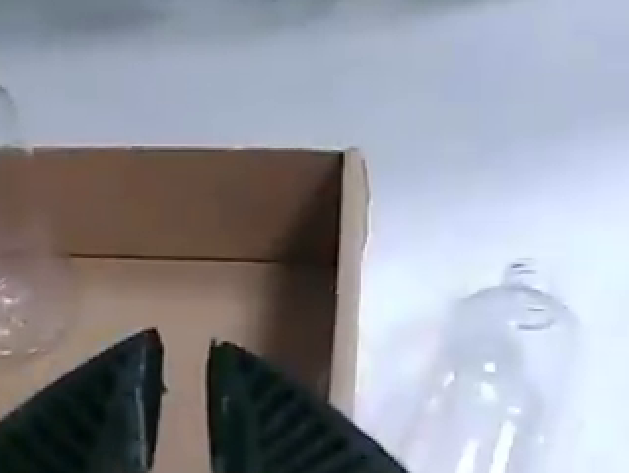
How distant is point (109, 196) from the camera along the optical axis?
12.36 inches

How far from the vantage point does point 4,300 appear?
0.905 ft

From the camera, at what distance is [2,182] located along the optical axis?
10.05 inches

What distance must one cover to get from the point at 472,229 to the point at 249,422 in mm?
229

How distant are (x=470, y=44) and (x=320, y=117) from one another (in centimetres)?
8.9

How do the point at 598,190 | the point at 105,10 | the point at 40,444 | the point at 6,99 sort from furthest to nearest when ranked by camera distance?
the point at 105,10 > the point at 598,190 > the point at 6,99 > the point at 40,444

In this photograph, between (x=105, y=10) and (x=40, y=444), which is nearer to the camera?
(x=40, y=444)

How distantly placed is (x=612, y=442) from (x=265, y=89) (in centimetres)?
22.9

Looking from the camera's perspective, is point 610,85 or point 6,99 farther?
point 610,85

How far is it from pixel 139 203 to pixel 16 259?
0.06 meters

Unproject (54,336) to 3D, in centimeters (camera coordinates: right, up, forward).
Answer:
(-8.9, -3.4, 29.7)

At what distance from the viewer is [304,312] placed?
0.31m

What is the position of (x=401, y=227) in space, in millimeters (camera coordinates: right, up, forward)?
(33, 3, 343)

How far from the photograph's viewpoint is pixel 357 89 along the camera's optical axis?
41.6 centimetres

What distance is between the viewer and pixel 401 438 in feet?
0.89

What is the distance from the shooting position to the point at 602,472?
26.0cm

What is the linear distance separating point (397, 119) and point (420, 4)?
0.342 feet

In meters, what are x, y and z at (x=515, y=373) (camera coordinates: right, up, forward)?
(0.063, -0.044, 0.288)

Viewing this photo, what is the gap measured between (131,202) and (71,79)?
0.479 feet

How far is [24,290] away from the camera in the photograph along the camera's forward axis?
0.922ft

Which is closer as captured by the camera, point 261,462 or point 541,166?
point 261,462

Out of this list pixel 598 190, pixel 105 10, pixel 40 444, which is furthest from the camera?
pixel 105 10

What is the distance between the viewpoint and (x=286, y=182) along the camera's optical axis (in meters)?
0.30
